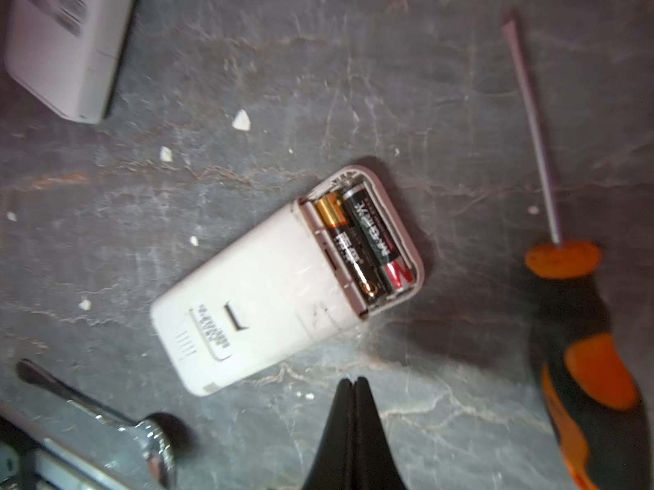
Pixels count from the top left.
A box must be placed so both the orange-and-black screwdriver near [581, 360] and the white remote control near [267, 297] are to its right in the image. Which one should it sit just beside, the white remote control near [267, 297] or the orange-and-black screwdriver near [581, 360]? the white remote control
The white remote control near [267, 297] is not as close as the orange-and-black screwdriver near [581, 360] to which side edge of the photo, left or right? right
